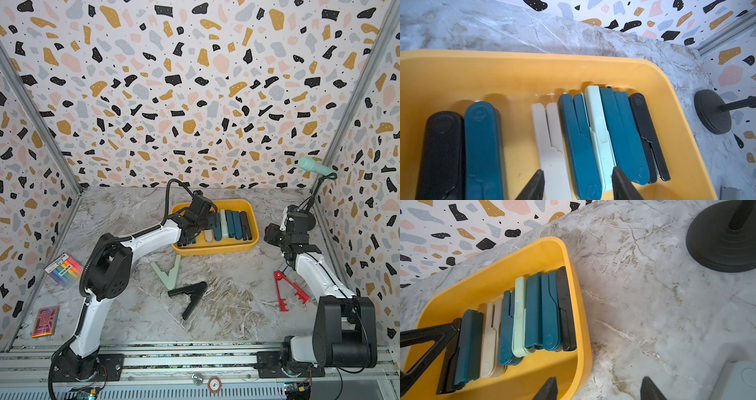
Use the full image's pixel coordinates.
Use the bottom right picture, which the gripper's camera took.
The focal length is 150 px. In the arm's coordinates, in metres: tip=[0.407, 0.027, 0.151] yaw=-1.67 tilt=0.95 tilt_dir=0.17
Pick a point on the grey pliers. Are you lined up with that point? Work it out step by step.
Grey pliers: at (736, 394)
Spot straight below the gripper: (632, 380)
Error right in the image ≈ 0.107 m
Error up in the image ≈ -0.009 m
Image right, in the arm's axes = (cos(yaw), sin(yaw)) = (cos(-1.67), sin(-1.67)) = (-0.099, -0.995)
Image up, in the arm's axes = (-sin(yaw), cos(yaw)) = (0.995, -0.099)
Move = error right × image right + error up × image up = 0.107 × (-0.099, -0.995) + (-0.009) × (0.995, -0.099) = (-0.020, -0.106) m
New position = tip + move = (0.407, 0.027) + (-0.020, -0.106) = (0.387, -0.079) m
Length of the move = √((-0.020)² + (-0.106)²) = 0.108 m
Lined up (within 0.02 m)? 0.108 ≥ 0.02, so no
